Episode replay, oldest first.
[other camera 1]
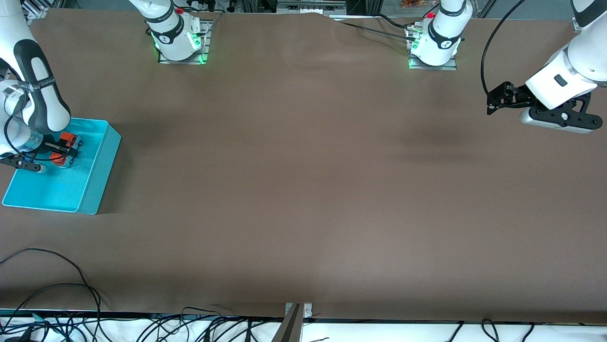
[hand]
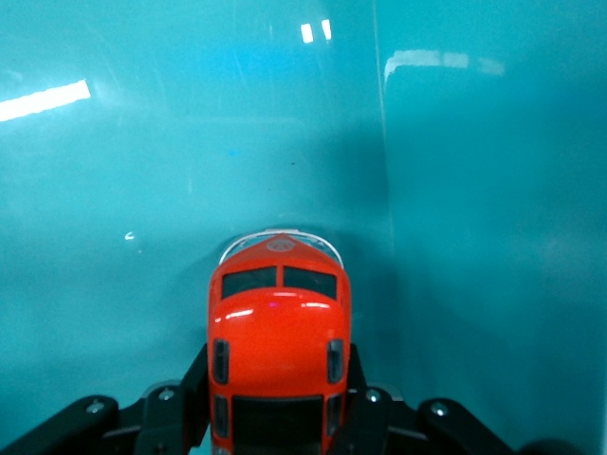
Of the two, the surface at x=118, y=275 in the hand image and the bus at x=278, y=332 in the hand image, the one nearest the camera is the bus at x=278, y=332 in the hand image.
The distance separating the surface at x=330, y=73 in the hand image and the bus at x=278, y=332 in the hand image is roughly 11.3 cm.
